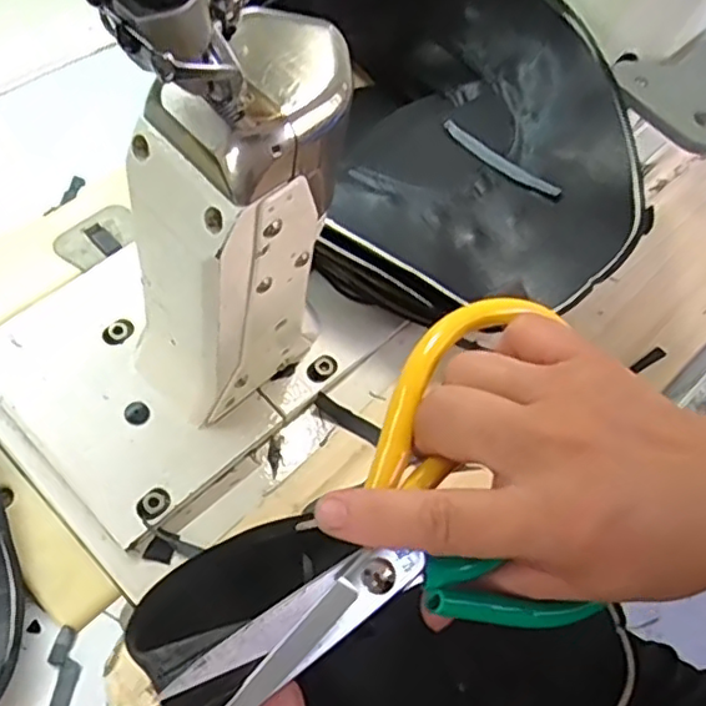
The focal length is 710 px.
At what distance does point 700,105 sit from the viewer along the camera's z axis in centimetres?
39.0

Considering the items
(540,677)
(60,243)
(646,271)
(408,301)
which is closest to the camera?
(540,677)

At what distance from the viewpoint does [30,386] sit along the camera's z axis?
34.6 centimetres

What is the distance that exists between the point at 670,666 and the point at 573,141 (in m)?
0.346

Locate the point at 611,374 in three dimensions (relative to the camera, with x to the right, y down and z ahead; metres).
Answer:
(0.087, 0.008, 0.247)

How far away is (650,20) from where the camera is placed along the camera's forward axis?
0.393m

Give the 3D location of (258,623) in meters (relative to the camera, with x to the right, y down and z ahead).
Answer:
(-0.030, 0.085, 0.215)

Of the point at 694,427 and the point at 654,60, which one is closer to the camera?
the point at 694,427

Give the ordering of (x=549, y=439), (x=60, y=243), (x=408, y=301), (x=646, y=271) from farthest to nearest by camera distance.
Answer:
(x=646, y=271)
(x=60, y=243)
(x=408, y=301)
(x=549, y=439)

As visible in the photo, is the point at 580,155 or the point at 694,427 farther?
the point at 580,155

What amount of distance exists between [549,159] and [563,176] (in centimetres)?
1.3

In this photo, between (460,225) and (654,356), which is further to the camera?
(654,356)

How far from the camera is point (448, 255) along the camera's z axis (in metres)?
0.356

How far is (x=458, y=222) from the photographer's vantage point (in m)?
0.364

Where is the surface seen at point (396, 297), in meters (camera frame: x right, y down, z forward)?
(0.021, -0.027, 0.362)

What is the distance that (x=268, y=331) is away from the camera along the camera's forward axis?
324 mm

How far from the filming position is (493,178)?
0.375m

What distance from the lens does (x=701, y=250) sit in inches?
18.23

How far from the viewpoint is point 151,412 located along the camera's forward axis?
0.349 metres

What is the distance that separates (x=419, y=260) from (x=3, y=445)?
0.726 ft

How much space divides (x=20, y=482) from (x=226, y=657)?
0.177 meters

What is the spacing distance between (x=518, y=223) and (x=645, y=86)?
101mm
